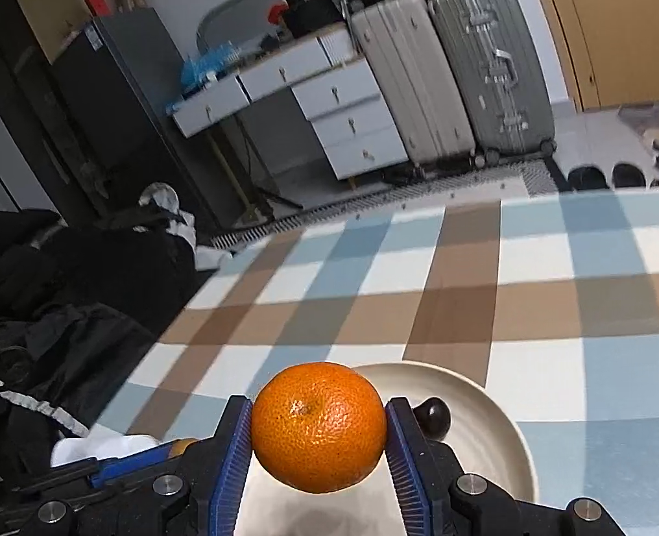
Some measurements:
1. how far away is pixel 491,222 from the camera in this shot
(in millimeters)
around 399 mm
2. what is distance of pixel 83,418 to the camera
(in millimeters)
around 578 mm
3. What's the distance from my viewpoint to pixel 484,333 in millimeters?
around 280 mm
